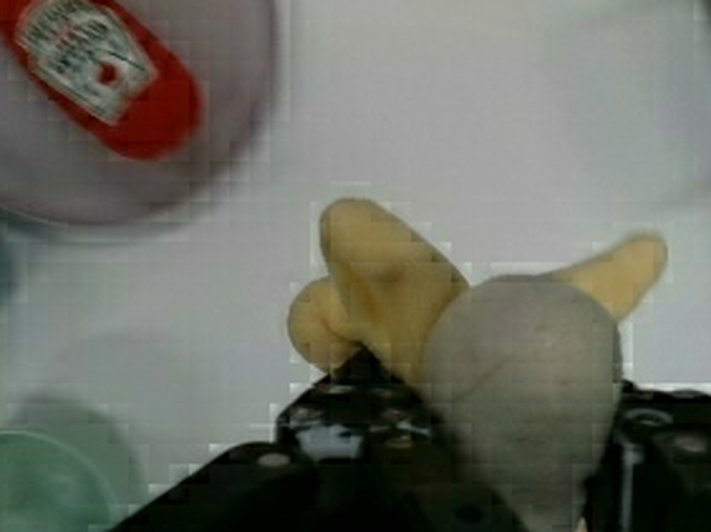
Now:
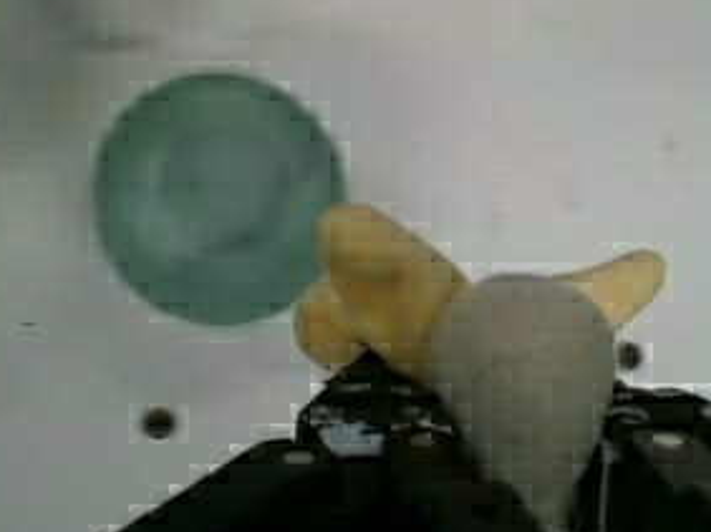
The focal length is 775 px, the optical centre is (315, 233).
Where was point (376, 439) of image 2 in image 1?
on the gripper
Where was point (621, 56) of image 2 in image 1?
out of view
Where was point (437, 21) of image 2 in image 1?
out of view
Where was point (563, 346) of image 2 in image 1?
moved
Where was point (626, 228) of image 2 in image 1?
out of view
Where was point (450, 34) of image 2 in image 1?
out of view
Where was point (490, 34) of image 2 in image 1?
out of view
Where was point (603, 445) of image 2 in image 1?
on the gripper
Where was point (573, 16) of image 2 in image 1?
out of view
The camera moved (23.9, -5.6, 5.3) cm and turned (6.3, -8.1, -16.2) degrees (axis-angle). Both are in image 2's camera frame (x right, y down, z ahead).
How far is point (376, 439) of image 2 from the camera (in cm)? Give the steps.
Same point in image 1: it moves with the camera, so can't triangulate
Depth by eye ≈ 11.4 cm
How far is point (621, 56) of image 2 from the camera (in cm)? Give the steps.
Same point in image 1: out of view, so can't triangulate
Depth by eye ≈ 45.0 cm
